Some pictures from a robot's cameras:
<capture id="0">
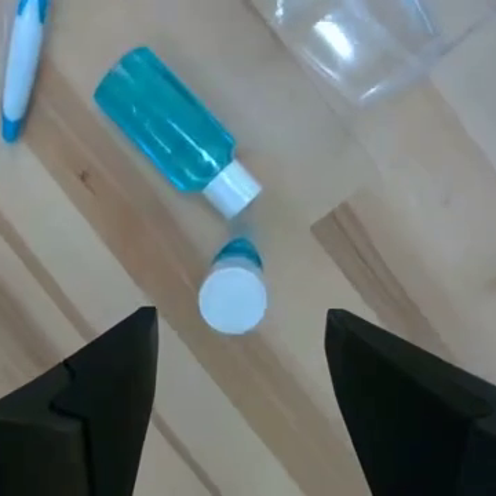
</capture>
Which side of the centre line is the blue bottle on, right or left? left
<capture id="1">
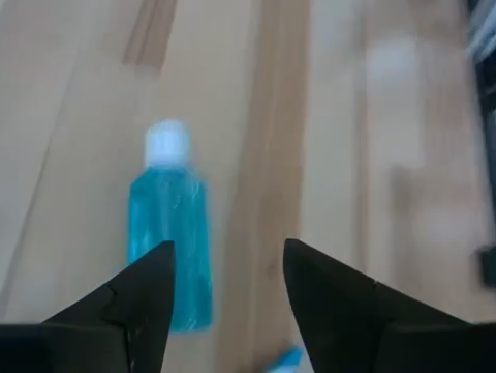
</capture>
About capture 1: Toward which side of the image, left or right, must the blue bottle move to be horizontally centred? right
